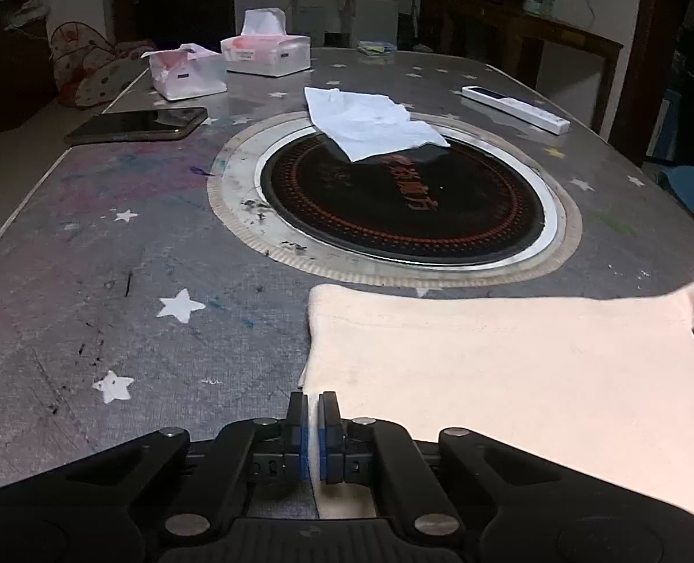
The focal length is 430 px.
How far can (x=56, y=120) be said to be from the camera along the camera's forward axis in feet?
8.034

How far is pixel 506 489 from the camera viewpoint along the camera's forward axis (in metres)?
0.068

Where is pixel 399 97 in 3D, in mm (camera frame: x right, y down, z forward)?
(73, -243, 527)

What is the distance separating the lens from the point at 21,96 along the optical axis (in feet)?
8.165

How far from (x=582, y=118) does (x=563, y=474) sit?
2797 millimetres

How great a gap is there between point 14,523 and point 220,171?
1.066ft

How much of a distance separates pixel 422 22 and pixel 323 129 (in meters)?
4.370

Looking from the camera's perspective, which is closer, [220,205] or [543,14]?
[220,205]

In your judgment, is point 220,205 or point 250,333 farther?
point 220,205

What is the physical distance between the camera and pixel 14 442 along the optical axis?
14.1cm

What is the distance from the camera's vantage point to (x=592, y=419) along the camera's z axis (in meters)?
0.167

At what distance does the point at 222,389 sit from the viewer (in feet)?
0.584

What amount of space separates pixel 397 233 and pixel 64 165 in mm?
340

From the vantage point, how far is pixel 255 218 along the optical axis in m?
0.284

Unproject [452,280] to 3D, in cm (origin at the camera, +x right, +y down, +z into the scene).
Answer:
(6.3, -0.1, 24.7)

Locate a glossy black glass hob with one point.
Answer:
(402, 206)

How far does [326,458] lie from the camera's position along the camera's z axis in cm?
10.0

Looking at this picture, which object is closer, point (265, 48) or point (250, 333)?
point (250, 333)
